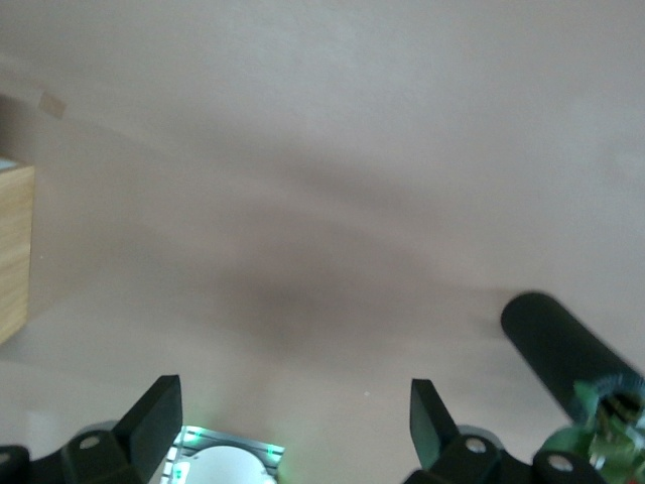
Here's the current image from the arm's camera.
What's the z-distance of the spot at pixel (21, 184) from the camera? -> 49.8 centimeters
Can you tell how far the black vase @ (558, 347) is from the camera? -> 50.2 centimeters
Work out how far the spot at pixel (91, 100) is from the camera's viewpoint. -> 48.6 centimeters
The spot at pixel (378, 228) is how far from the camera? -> 56.0 centimeters
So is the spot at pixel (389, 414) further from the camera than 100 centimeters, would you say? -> no
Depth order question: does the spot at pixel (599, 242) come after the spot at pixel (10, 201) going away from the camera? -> yes
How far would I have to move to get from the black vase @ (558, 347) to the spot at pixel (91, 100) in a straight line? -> 67.6 centimeters
